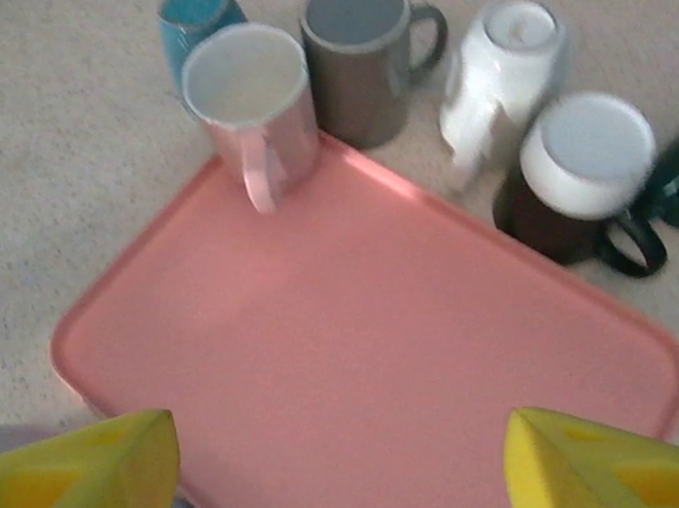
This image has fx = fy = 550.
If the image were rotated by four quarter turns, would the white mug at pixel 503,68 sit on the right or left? Right
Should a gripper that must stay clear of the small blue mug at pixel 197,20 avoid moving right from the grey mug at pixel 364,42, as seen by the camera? No
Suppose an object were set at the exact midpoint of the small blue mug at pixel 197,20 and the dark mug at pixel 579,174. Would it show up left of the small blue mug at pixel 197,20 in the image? No
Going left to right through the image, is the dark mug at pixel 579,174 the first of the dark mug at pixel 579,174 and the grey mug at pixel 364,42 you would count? No
